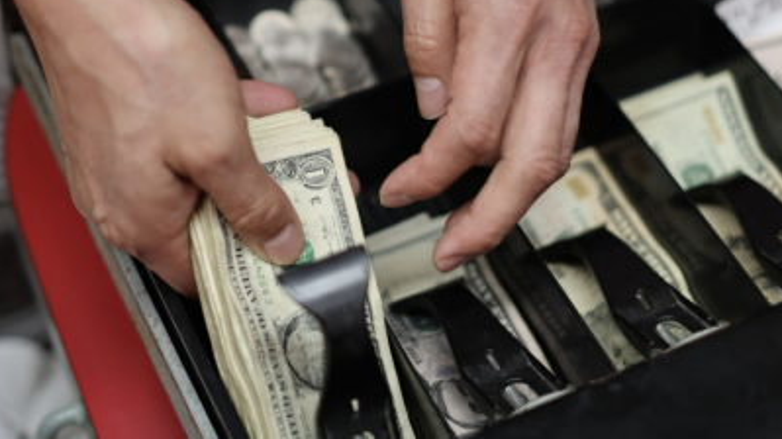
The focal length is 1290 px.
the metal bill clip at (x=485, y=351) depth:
557 millimeters
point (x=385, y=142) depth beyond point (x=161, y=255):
114 millimeters
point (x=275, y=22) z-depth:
750 millimeters
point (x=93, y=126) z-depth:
514 millimeters
